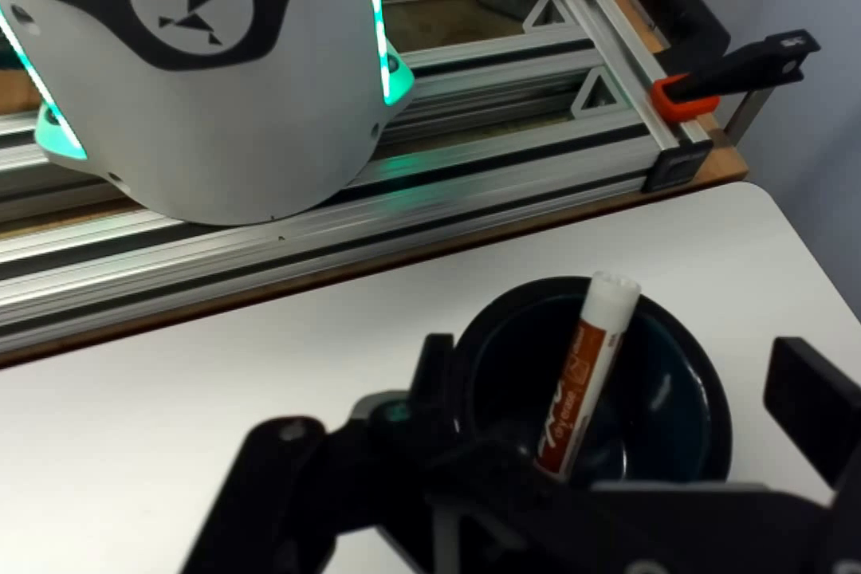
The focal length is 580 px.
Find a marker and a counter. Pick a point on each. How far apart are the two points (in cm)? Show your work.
Marker: at (585, 375), depth ≈ 22.0 cm
Counter: at (185, 383), depth ≈ 28.5 cm
Gap in the image plane ≈ 18.6 cm
Depth gap = 28.5 - 22.0 = 6.5 cm
Straight-line distance = √(gap in the image plane² + depth gap²) = √(18.6² + 6.5²) = 19.7 cm
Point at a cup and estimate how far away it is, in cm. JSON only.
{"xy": [670, 383], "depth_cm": 22.7}
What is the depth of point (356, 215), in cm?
29.8
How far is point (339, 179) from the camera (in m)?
0.30
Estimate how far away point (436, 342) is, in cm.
14.8
